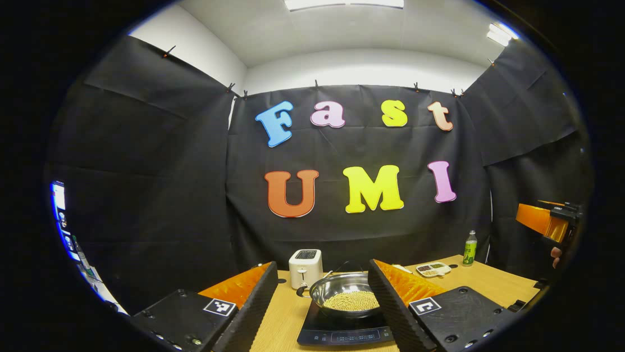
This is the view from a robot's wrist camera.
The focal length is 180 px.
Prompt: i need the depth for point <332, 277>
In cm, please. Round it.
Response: 52cm

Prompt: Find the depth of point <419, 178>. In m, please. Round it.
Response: 0.97m

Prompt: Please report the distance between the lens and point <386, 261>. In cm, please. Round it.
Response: 88cm

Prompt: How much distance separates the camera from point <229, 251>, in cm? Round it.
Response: 95cm

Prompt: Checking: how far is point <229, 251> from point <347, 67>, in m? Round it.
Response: 2.34m

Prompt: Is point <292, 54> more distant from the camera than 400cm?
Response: no

